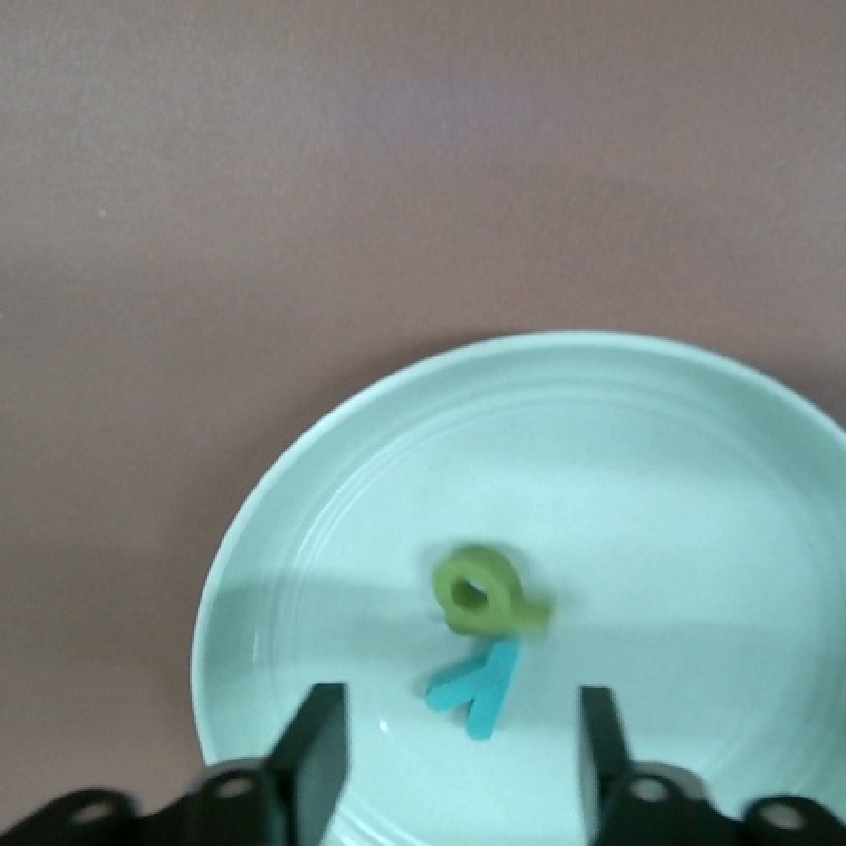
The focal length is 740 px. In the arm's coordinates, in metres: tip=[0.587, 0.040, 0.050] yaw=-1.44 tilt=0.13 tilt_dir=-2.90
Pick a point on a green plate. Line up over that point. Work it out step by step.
Green plate: pixel (795, 573)
Going straight down, the gripper lands at: (471, 636)
Offset right in the picture ≈ 0.091 m
Offset up in the picture ≈ 0.016 m
Picture right, in the arm's axes = (cos(yaw), sin(yaw)) = (cos(-1.44), sin(-1.44)) = (0.130, -0.991)
Picture up, in the arm's axes = (-sin(yaw), cos(yaw)) = (0.991, 0.130)
Move = offset right * picture right + offset up * picture up = 0.091 * (0.130, -0.991) + 0.016 * (0.991, 0.130) = (0.028, -0.088) m
New position = tip + move = (0.587, 0.040) + (0.028, -0.088) = (0.615, -0.048) m
Length of the move = sqrt(0.028^2 + (-0.088)^2) = 0.092 m
Lined up before the move (within 0.02 m)? 0.092 >= 0.02, so no
